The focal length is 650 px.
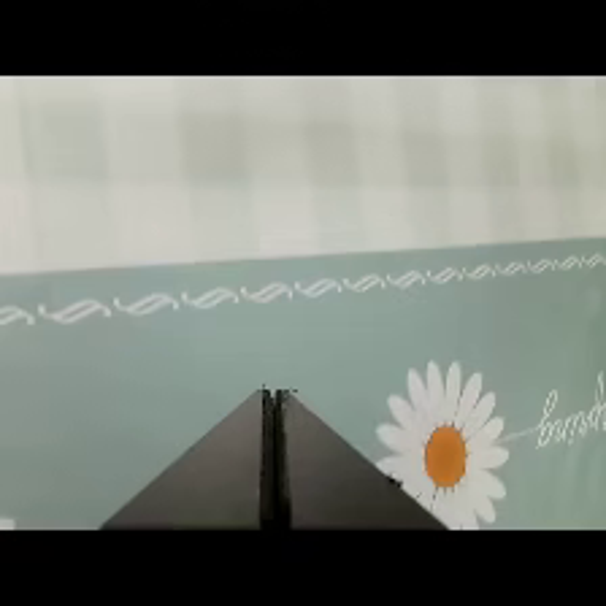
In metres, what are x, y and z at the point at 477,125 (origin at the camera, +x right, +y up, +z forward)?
(0.136, 0.131, 0.453)

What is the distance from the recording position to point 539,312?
1.563 feet

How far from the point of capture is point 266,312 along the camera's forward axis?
34.9 centimetres

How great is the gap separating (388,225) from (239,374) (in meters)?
0.14

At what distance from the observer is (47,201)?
290 millimetres

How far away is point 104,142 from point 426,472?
267 mm

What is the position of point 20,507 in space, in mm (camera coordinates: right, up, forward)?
(-110, -82, 274)

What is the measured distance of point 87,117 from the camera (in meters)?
0.30

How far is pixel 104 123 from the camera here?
0.31m

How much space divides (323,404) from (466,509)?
13.4cm

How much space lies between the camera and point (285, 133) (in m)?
0.36

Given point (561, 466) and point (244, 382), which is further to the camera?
point (561, 466)

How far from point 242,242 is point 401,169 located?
129 mm

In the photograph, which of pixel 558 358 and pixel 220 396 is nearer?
pixel 220 396

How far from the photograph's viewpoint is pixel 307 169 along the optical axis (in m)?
0.37

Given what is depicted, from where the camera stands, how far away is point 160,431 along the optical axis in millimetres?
311

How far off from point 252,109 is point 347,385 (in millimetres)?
163

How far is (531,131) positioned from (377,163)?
161mm

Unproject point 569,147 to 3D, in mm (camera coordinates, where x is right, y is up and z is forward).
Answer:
(226, 131, 512)

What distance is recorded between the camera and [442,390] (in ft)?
1.36
